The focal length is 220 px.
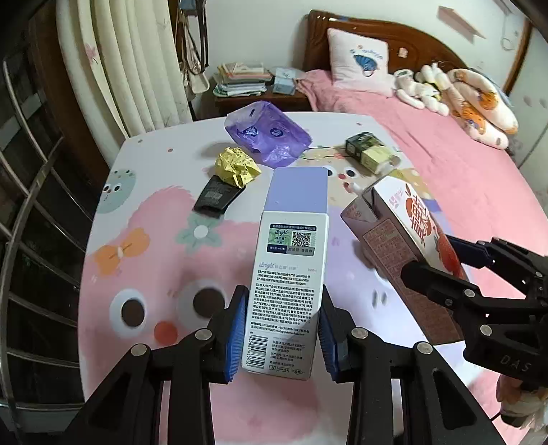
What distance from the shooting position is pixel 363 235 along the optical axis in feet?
0.495

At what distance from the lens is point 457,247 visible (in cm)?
13.4

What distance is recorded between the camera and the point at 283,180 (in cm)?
13.5

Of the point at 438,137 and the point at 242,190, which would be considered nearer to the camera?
the point at 242,190

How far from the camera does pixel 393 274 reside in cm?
14.1

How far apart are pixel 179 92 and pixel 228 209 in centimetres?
66.0

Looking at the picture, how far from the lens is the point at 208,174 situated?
0.379 meters

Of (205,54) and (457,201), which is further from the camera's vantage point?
(205,54)

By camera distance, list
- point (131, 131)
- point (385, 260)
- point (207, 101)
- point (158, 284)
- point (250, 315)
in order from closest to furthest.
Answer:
point (250, 315), point (385, 260), point (158, 284), point (131, 131), point (207, 101)

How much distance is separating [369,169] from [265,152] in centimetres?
19.7

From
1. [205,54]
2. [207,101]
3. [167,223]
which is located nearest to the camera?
[167,223]

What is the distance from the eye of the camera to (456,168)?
2.253 ft

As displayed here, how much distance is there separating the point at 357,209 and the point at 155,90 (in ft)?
2.409

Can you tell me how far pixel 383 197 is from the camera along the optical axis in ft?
0.419

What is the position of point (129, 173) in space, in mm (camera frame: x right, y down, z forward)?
(-300, -107, 385)

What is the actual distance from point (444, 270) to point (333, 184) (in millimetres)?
272

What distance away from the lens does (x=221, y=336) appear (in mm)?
76

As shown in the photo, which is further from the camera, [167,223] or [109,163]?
[109,163]

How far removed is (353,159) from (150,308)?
0.439m

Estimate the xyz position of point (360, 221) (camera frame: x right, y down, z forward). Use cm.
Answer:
(6.1, -0.1, 14.8)

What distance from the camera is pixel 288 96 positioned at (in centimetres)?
95.6

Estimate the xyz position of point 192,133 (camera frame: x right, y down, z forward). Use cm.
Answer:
(-18.4, -20.4, 45.4)

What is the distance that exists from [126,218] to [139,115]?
14.31 inches
